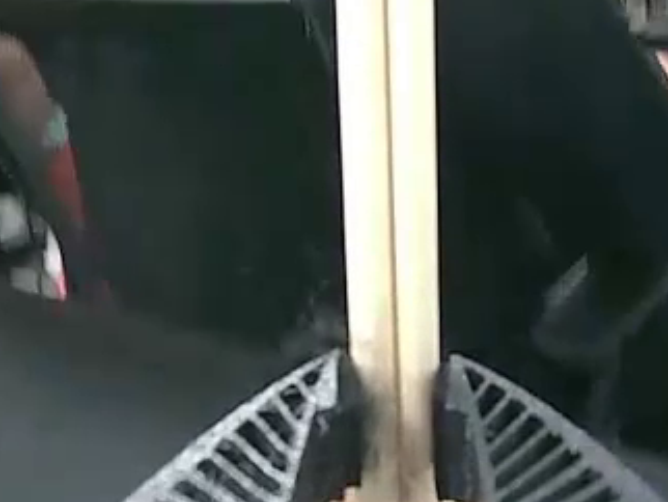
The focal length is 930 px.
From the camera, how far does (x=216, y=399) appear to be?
1.722ft

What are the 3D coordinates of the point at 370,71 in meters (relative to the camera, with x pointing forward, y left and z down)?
(0.123, -0.005, -0.024)

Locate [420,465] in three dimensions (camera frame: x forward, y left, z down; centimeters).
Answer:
(13.4, -1.2, 3.1)

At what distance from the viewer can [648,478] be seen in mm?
429

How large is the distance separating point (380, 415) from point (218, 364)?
0.428m

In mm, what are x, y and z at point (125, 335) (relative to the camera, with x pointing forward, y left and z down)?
(590, 123, 50)

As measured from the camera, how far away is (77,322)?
1.990ft

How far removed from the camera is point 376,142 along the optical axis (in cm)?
12.6

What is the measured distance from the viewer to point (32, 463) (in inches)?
19.56

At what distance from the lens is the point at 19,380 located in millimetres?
560

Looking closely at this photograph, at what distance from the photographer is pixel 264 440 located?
0.366 ft

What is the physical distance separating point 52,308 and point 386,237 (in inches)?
20.79

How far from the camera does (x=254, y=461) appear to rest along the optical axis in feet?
0.353

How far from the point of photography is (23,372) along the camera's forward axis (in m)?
0.566
